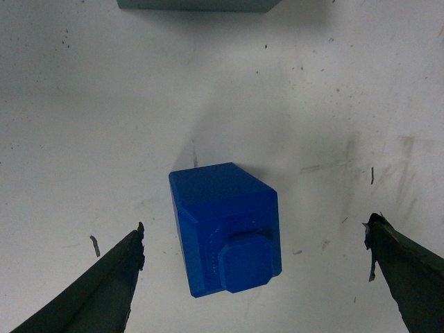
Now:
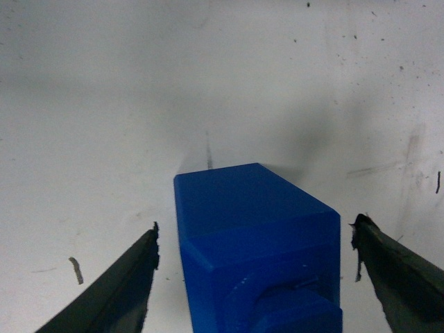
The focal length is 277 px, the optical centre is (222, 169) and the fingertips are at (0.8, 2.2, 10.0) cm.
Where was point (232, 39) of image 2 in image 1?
[211, 72]
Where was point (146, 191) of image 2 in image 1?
[148, 184]
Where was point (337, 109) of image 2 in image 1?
[291, 121]
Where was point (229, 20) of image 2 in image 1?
[209, 58]
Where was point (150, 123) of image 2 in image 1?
[151, 132]
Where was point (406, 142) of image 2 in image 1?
[345, 145]
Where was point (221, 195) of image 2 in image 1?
[204, 185]
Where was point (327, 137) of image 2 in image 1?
[284, 142]
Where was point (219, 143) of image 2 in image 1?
[202, 147]
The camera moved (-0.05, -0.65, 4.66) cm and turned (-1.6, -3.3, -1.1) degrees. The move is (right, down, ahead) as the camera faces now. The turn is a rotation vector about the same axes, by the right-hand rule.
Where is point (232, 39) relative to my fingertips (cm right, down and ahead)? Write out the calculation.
Match in image 1: (211, 72)
Lens distortion: small
Without the rotation = (211, 72) rotated by (1.6, 3.3, 1.1) degrees = (229, 63)
Shift in y = 63 - 39 = 24 px
Pixels from centre = 63 - 169 = -106 px
Depth = (focal length * move down - pixels from centre * move ahead) / shift = (277 * (-0.65) - (-106) * 4.66) / 24 = (-180.05 - (-493.96)) / 24 = 313.91 / 24 = 13.1 cm
Right of the camera = (x - centre x) * depth / focal length = (232 - 222) * 13.1 / 277 = 0.5 cm
Down from the camera = (y - centre y) * depth / focal length = (39 - 169) * 13.1 / 277 = -6.1 cm
Offset = (right, down, depth) - fingertips = (0.5, -6.1, 13.1) - (0.8, 2.2, 10.0) = (-0.3, -8.3, 3.1) cm
Between the fingers? no
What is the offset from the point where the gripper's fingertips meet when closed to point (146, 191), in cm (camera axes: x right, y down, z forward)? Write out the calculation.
Match in image 1: (148, 184)
Lens distortion: small
Without the rotation = (148, 184) rotated by (1.6, 3.3, 1.1) degrees = (165, 175)
Shift in x = 165 - 146 = 19 px
Pixels from centre = 165 - 222 = -57 px
Depth = (focal length * move right - pixels from centre * move ahead) / shift = (277 * (-0.05) - (-57) * 4.66) / 19 = (-13.85 - (-265.62)) / 19 = 251.77 / 19 = 13.3 cm
Right of the camera = (x - centre x) * depth / focal length = (146 - 222) * 13.3 / 277 = -3.6 cm
Down from the camera = (y - centre y) * depth / focal length = (191 - 169) * 13.3 / 277 = 1.1 cm
Offset = (right, down, depth) - fingertips = (-3.6, 1.1, 13.3) - (0.8, 2.2, 10.0) = (-4.4, -1.1, 3.3) cm
Between the fingers? no
